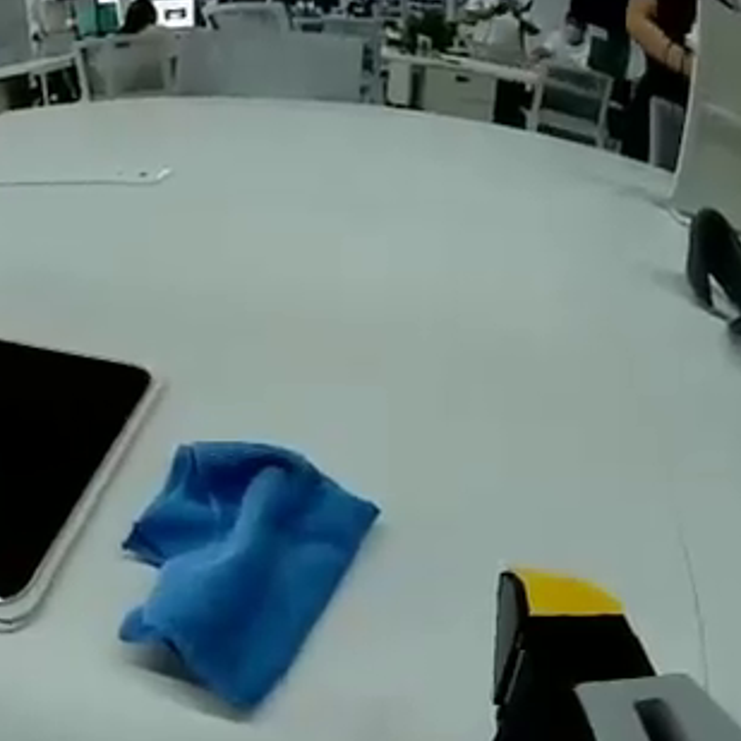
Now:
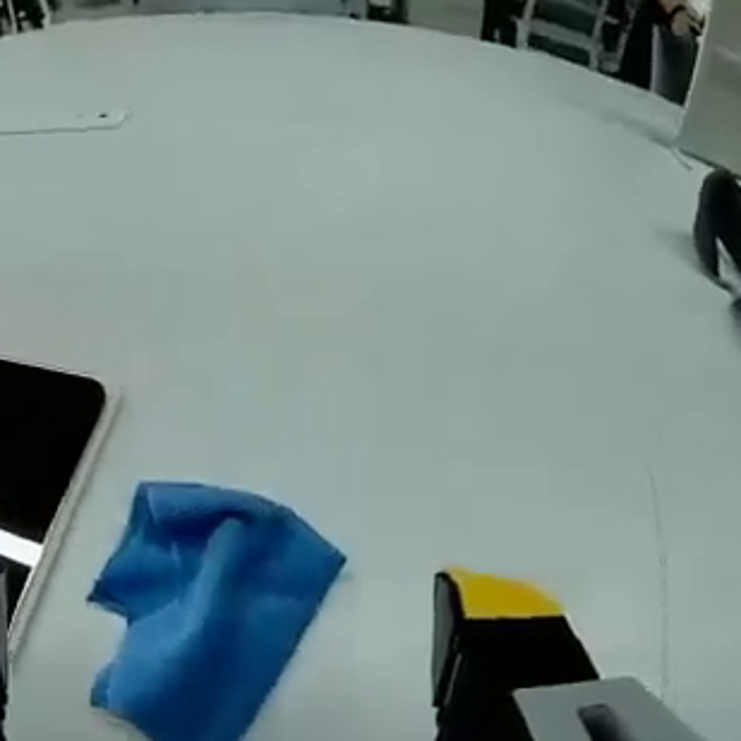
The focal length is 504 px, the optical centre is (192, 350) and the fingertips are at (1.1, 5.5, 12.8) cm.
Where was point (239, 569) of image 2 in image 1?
[279, 514]
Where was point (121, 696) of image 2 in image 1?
[162, 616]
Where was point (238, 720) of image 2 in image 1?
[277, 661]
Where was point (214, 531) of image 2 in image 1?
[254, 477]
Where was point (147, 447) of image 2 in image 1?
[186, 431]
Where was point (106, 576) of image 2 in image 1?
[146, 519]
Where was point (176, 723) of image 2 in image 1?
[215, 651]
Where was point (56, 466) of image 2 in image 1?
[97, 435]
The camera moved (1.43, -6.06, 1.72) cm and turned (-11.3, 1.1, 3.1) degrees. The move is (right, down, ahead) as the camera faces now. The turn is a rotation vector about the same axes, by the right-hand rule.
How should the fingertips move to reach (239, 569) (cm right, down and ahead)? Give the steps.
Match in image 1: (279, 514)
Lens distortion: large, but it has little effect on this depth
With the camera's turn undone = (279, 514) rotated by (11.3, -1.1, -3.1) degrees = (271, 405)
Parallax in y = 405 - 569 = -164 px
Pixels from centre = 405 - 350 = 55 px
Depth = (focal length × move down - pixels from centre × move ahead) / parallax = (504 × (-6.06) - 55 × 1.72) / (-164) = (-3054.24 - 94.6) / (-164) = -3148.84 / (-164) = 19.2 cm
Right of the camera ≈ 1.9 cm
Down from the camera ≈ 8.9 cm
From the fingertips = (right, down, depth) - fingertips = (1.9, 8.9, 19.2) - (1.1, 5.5, 12.8) = (0.8, 3.4, 6.4) cm
Between the fingers? no
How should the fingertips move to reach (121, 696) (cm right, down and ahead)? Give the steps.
Match in image 1: (162, 616)
Lens distortion: too large to triangulate
Estimated depth ≈ 13.8 cm
Right of the camera ≈ -2.4 cm
Down from the camera ≈ 11.6 cm
From the fingertips = (right, down, depth) - fingertips = (-2.4, 11.6, 13.8) - (1.1, 5.5, 12.8) = (-3.5, 6.1, 1.0) cm
Between the fingers? no
